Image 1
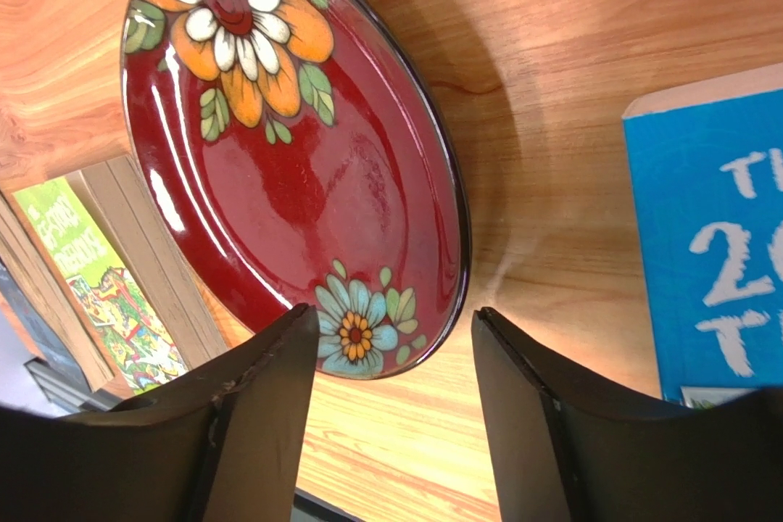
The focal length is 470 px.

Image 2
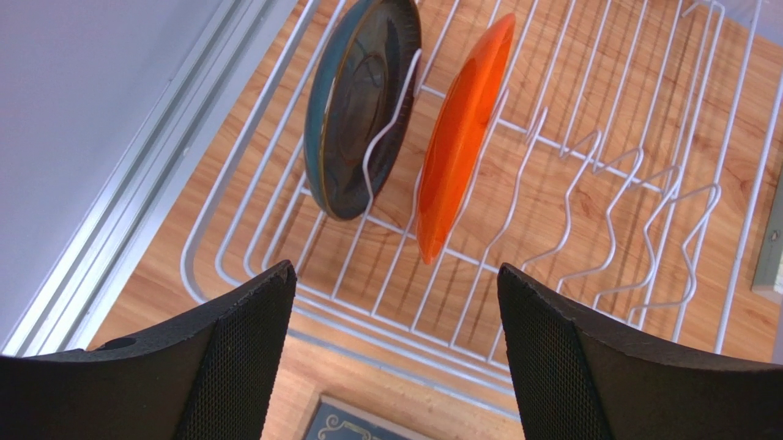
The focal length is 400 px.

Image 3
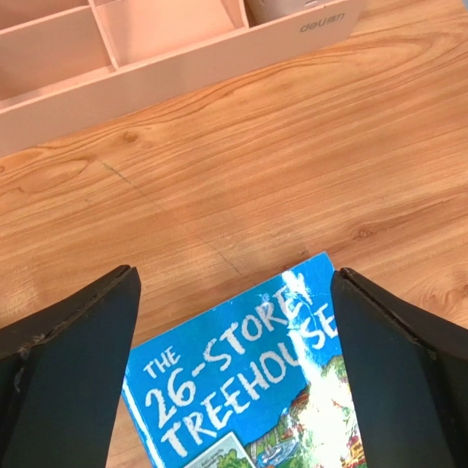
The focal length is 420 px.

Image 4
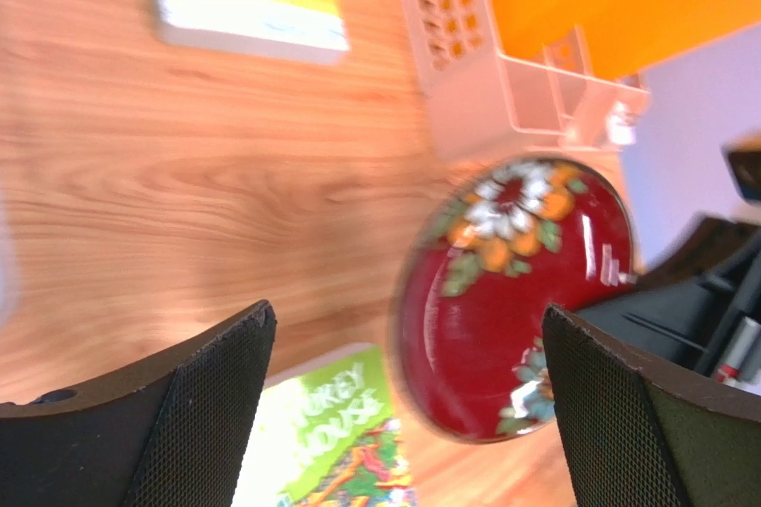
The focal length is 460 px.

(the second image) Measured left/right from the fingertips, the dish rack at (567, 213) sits 139 mm to the right.
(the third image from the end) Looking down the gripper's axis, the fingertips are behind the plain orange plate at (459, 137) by 57 mm.
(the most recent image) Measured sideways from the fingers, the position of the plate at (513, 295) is 55 mm to the right.
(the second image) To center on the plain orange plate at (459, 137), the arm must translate right.
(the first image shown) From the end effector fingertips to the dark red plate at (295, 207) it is 58 mm.
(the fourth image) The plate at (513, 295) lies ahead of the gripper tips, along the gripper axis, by 60 mm.
